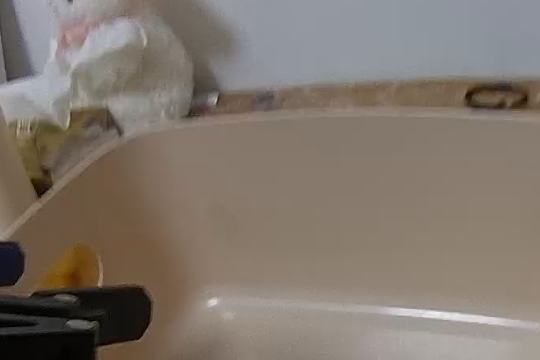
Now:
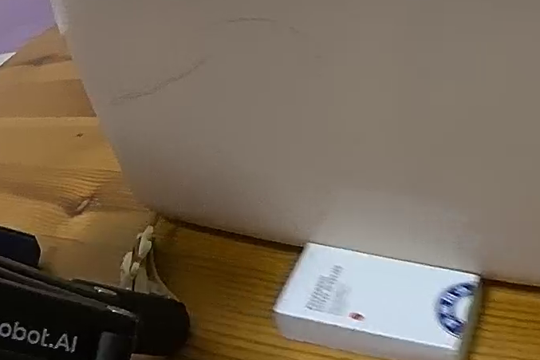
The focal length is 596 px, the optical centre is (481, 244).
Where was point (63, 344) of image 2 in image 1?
on the gripper
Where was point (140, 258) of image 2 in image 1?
out of view
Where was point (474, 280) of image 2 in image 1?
out of view
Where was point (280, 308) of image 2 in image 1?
out of view
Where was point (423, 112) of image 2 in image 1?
out of view
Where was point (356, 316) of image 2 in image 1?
out of view
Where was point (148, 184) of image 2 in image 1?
out of view
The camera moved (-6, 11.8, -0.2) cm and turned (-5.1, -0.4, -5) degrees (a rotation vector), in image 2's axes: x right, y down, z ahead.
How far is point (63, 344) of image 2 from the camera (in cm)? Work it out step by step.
Match in image 1: it moves with the camera, so can't triangulate
Depth by eye ~ 11.2 cm
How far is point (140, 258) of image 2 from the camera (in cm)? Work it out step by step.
Match in image 1: out of view, so can't triangulate
Depth by eye ~ 19.9 cm
